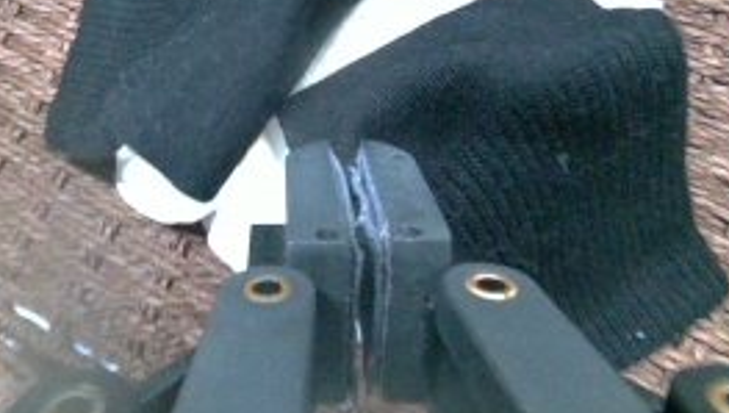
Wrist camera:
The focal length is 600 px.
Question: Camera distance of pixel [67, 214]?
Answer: 0.198 meters

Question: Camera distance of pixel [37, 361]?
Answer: 0.192 meters

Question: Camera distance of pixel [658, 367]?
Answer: 0.189 meters

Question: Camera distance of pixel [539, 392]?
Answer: 0.059 meters

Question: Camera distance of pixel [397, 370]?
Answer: 0.085 meters

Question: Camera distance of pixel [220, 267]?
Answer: 0.195 meters

